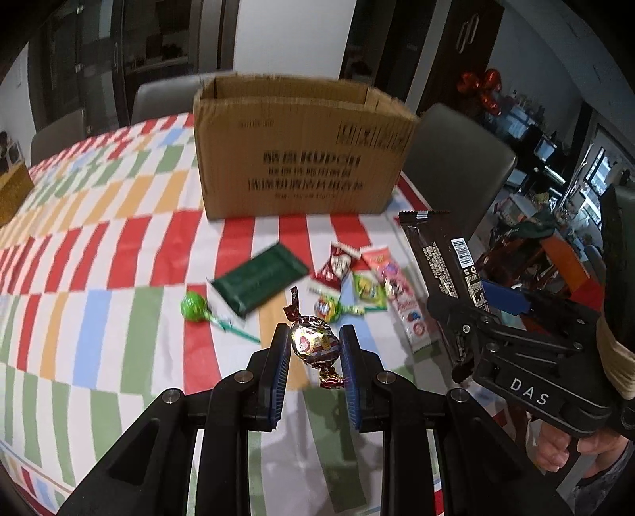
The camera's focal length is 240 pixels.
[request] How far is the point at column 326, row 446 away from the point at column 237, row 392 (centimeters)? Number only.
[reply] 13.5
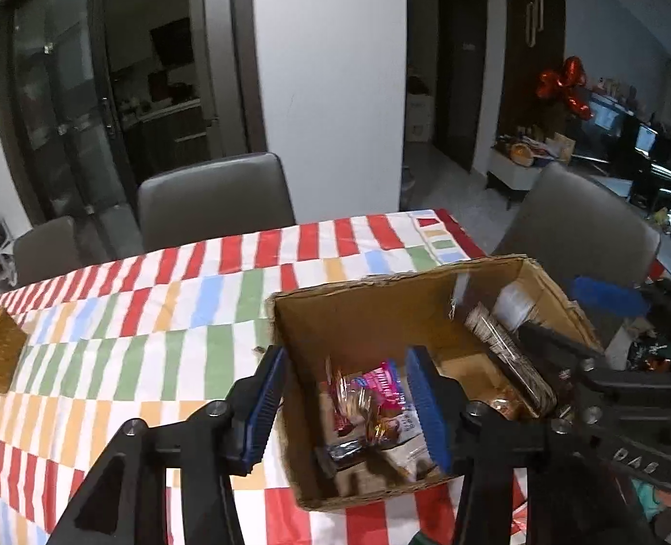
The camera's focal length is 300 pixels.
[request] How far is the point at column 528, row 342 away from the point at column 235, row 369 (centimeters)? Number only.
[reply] 30.7
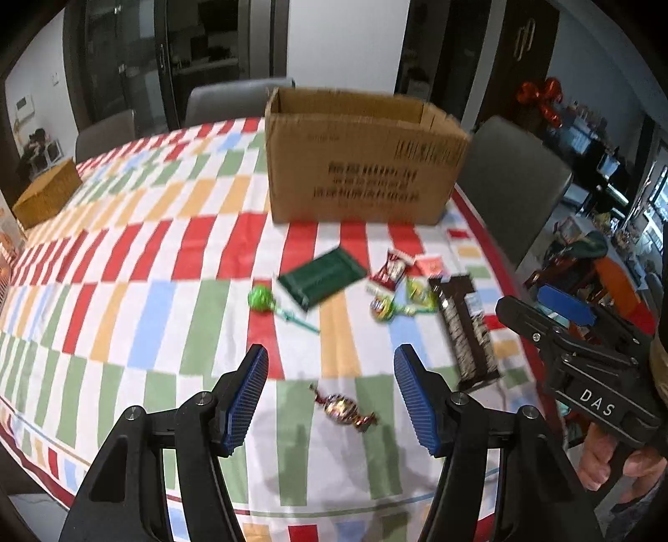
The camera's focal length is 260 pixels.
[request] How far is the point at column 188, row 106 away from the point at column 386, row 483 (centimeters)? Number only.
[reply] 98.4
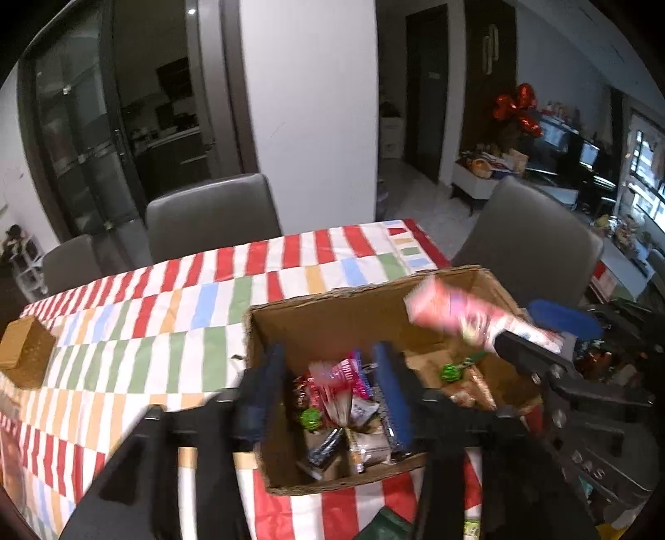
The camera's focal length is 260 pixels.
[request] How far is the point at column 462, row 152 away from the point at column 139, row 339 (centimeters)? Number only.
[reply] 252.4
